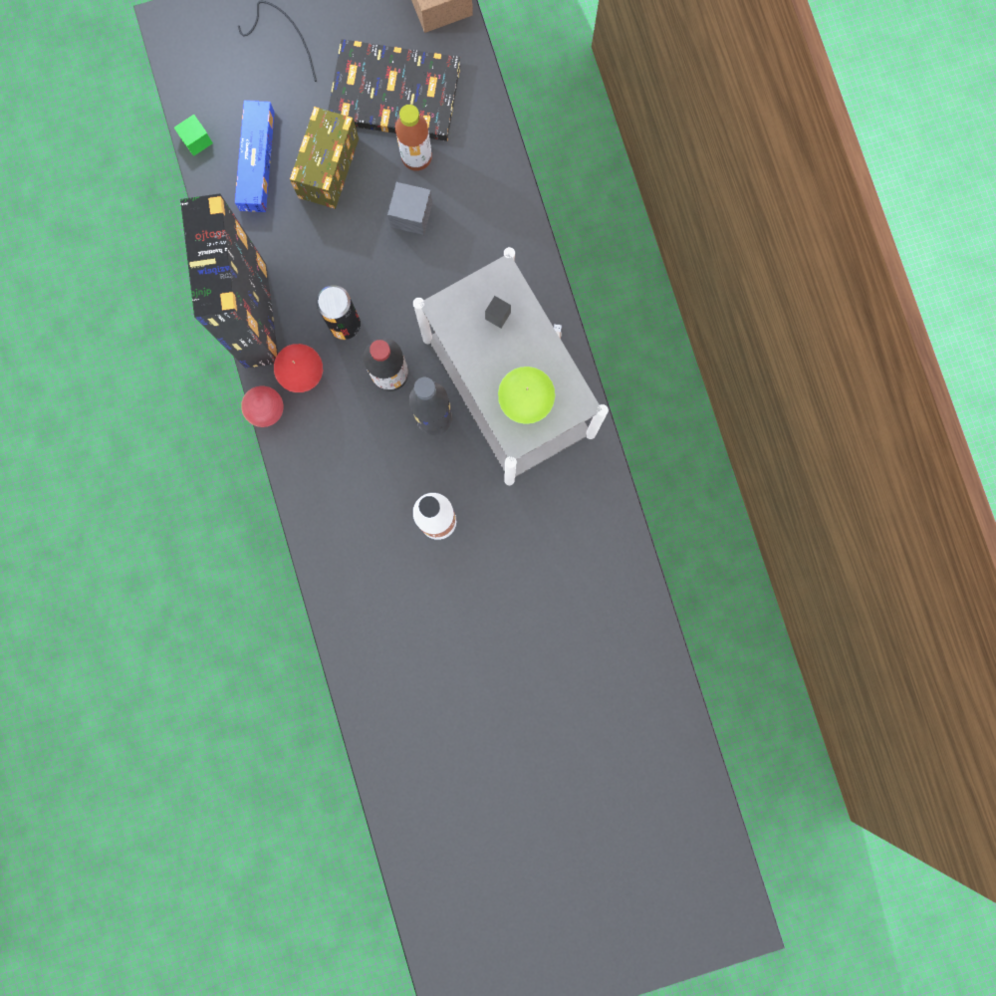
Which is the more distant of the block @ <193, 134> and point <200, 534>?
Farther: point <200, 534>

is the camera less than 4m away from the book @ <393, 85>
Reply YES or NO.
YES

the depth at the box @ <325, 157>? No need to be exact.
It's roughly 1.8m from the lens.

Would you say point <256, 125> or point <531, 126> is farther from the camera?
I'd go with point <531, 126>.

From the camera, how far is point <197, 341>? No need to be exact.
It's 2.4m away.

